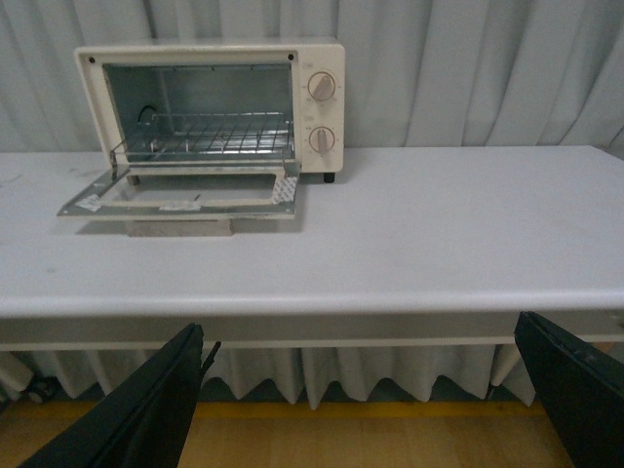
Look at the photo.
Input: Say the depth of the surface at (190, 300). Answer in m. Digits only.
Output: 0.384
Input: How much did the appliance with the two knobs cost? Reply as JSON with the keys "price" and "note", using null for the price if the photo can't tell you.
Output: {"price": null, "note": "The price can't be told from the photo."}
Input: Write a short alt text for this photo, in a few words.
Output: Open toaster oven on a white table
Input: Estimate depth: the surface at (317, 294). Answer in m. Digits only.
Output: 0.403
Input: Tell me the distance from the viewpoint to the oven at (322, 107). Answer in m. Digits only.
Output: 0.551
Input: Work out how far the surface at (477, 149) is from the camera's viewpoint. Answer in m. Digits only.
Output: 0.771
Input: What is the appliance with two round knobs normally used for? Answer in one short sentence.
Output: It is used for toasting, baking or reheating food.
